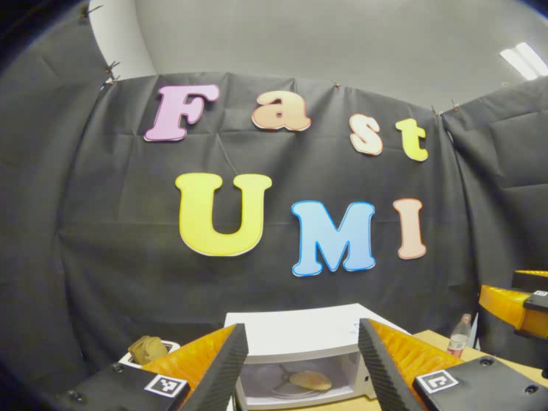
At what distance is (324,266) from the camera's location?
84.4 cm

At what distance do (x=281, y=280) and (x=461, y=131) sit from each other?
4.170 ft

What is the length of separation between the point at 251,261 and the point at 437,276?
899 millimetres

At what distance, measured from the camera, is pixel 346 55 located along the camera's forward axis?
1.70 meters

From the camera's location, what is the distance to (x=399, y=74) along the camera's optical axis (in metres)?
1.69

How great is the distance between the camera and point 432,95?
1727 mm

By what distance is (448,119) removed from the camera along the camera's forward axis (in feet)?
3.37

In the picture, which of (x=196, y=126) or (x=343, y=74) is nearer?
(x=196, y=126)

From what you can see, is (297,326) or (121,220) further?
(121,220)

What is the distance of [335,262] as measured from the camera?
2.777 feet

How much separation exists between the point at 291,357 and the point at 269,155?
0.78 metres

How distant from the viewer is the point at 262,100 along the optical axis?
37.38 inches

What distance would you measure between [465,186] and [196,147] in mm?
1274

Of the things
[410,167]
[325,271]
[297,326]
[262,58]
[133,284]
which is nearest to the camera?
[297,326]

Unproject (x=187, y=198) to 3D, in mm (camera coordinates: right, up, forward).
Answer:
(-304, 30, 789)

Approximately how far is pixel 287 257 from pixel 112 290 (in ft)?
2.16

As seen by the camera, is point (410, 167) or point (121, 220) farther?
point (410, 167)

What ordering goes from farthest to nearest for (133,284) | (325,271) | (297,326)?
1. (325,271)
2. (133,284)
3. (297,326)

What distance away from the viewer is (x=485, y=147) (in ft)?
2.46

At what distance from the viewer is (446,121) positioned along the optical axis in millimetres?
1040

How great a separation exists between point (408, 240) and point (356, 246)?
272 millimetres

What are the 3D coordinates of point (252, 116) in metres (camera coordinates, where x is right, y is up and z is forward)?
(-0.098, 0.427, 0.928)

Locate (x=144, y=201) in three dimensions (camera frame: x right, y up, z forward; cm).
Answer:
(-46.3, 2.5, 74.8)
